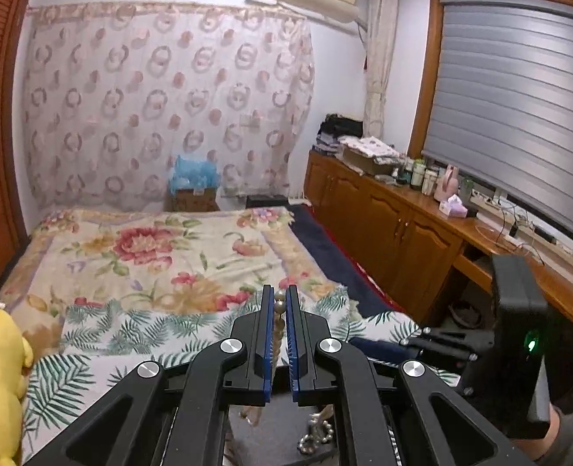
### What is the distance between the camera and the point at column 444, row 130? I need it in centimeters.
158.2 cm

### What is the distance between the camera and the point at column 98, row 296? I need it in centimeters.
71.4 cm

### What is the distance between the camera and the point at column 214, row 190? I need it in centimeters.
190.0 cm

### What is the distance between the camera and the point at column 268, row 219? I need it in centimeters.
143.3 cm

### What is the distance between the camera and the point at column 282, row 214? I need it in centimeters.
150.4 cm

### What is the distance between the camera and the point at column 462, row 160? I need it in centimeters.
149.5 cm

